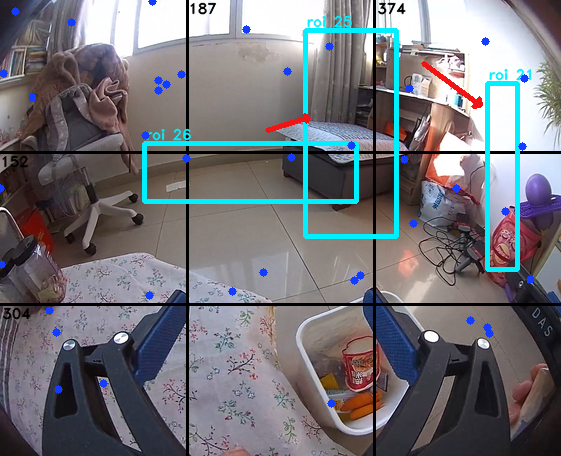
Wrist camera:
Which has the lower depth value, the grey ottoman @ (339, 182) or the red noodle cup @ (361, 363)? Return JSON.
{"result": "red noodle cup"}
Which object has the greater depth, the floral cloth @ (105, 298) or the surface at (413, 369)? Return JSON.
{"result": "floral cloth @ (105, 298)"}
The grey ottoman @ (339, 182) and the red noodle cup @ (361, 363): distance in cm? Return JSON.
{"result_cm": 84.6}
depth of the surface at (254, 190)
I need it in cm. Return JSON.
{"result_cm": 128.2}
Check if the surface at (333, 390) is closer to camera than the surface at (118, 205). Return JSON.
{"result": true}
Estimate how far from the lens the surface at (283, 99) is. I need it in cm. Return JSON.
{"result_cm": 149.2}
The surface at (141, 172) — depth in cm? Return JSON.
{"result_cm": 146.3}
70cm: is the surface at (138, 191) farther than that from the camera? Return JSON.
{"result": true}
